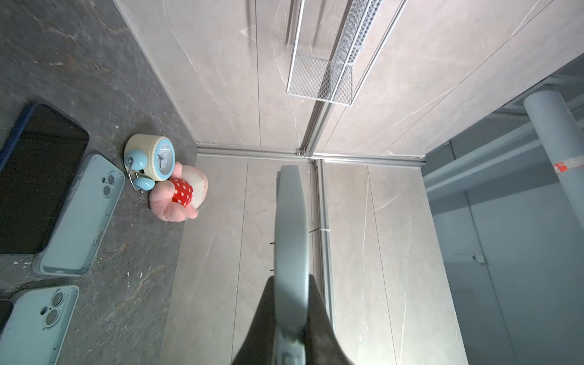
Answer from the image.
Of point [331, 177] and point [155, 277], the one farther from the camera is point [331, 177].
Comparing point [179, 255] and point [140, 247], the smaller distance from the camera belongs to point [140, 247].
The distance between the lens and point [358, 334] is six hundred fifty-two millimetres.
